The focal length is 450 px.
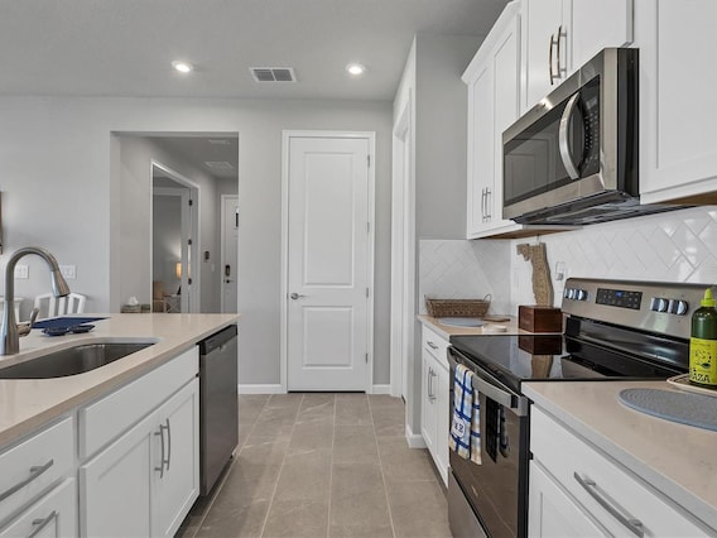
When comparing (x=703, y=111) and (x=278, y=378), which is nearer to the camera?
(x=703, y=111)

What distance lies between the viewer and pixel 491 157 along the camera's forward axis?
7.83 ft

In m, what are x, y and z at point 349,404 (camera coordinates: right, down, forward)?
(-0.08, 1.13, 3.72)

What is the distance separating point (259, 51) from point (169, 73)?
852mm

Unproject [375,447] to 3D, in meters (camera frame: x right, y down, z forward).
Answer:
(0.11, 1.15, 2.88)

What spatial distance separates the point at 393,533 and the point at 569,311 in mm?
1252

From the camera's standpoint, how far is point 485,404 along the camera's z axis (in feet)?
4.85

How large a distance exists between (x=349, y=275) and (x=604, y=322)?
251cm

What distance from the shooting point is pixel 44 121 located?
3.92 meters

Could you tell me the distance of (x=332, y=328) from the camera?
4020 mm

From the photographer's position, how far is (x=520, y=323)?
2.17 metres

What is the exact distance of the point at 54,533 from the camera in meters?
1.01

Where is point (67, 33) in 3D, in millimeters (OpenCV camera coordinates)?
(-1880, -1521, 2860)

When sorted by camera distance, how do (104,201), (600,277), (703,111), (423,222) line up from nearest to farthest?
(703,111) → (600,277) → (423,222) → (104,201)

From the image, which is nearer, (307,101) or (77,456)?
(77,456)

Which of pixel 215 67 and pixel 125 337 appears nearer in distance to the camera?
pixel 125 337

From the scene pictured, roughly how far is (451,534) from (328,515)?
56 centimetres

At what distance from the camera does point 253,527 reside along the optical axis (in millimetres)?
1997

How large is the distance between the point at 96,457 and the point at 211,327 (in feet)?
3.52

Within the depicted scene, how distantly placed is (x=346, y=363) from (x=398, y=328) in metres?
0.60

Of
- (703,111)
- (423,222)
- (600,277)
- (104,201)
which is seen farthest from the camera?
(104,201)

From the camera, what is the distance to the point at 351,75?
3.46 m

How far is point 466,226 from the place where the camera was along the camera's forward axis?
9.38 ft
